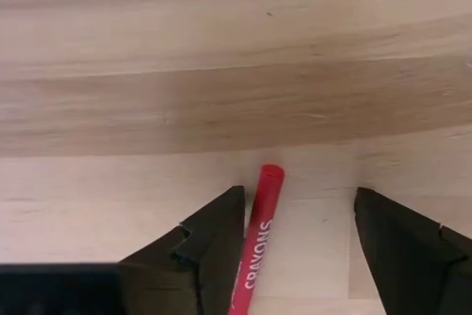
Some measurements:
Q: Determine how far the end effector tips are from the red crayon @ <256, 243>. (Unit: centimetres) Round it. Leave out the unit.
A: 2
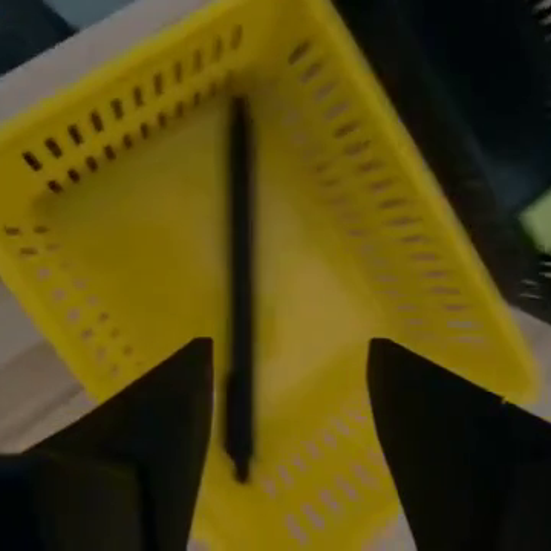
Q: Determine how far the end effector tips are from the pen. (Unit: centimetres) Round it. Leave out the unit.
A: 8
